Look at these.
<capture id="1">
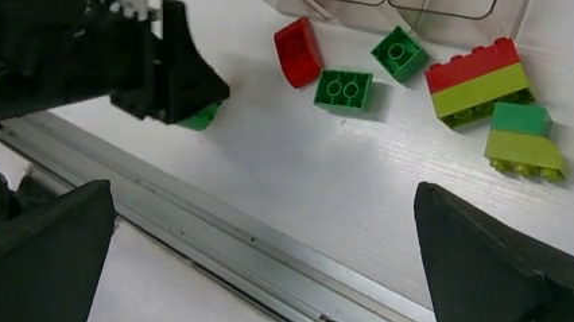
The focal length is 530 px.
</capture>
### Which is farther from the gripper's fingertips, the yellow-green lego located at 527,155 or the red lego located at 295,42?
the red lego

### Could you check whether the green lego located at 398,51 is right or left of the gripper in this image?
right

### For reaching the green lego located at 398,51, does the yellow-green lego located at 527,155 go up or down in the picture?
up

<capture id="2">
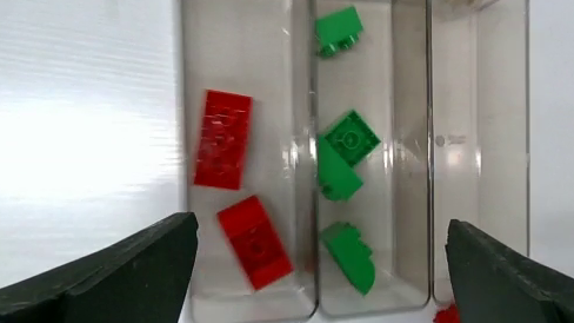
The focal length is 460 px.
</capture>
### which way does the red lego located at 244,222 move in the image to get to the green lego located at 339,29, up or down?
up

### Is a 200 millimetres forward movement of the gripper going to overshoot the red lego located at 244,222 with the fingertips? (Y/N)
Y

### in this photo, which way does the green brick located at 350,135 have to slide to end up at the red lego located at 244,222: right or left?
left

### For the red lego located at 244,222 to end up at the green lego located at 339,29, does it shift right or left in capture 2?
right

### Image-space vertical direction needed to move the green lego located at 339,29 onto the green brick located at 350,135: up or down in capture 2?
down

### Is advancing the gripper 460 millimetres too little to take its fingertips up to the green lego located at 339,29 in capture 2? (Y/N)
N

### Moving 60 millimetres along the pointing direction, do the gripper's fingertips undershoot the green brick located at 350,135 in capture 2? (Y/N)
Y

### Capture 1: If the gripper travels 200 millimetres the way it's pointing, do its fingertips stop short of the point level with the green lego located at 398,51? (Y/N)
Y

